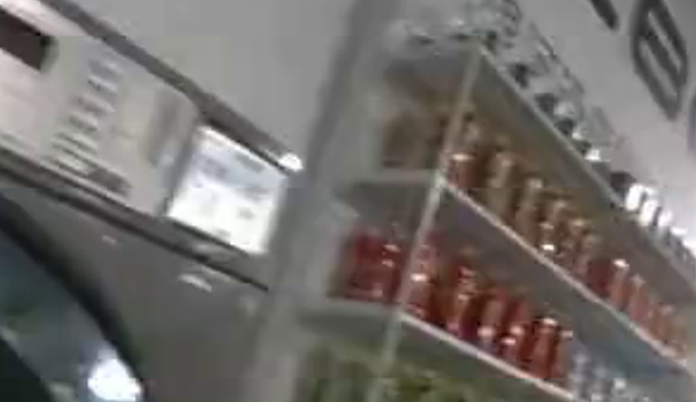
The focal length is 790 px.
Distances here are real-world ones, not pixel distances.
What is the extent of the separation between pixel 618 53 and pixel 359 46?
5.120ft

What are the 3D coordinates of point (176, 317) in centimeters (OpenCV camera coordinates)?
(-13.5, 9.5, 65.5)

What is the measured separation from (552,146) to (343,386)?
86.9cm

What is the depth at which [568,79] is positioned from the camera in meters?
2.872

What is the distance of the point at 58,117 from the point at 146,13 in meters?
1.112

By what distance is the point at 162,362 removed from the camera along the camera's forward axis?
2.121 feet

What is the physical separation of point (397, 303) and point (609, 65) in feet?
6.285

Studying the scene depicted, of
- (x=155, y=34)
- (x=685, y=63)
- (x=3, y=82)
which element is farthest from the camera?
(x=685, y=63)

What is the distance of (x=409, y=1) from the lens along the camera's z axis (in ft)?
6.662

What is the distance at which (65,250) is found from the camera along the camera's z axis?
23.35 inches

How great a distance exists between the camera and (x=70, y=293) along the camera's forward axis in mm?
596

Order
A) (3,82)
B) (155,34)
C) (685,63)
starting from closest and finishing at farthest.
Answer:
1. (3,82)
2. (155,34)
3. (685,63)

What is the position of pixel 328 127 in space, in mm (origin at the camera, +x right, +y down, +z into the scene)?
(-38, -173, 1982)

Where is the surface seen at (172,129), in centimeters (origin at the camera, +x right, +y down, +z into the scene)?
(-13.3, -5.3, 65.0)

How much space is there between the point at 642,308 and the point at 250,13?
1.721 meters

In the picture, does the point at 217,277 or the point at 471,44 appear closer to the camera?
the point at 217,277

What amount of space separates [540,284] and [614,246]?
24.43 inches

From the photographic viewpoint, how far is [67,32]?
23.40 inches

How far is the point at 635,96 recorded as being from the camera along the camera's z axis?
10.800ft

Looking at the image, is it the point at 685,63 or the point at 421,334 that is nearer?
the point at 421,334

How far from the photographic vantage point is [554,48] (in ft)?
9.191

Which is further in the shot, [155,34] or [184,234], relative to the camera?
[155,34]

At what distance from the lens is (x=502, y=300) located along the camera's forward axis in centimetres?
207.9
